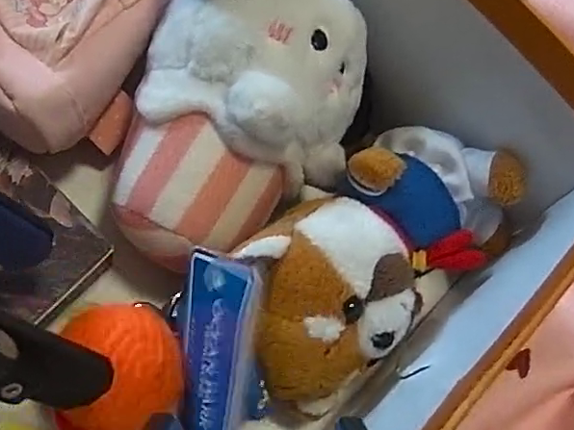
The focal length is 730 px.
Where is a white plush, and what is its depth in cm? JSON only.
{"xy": [232, 55], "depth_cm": 22.0}
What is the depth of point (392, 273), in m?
0.22
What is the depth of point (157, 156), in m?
0.23
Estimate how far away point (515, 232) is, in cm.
25.9
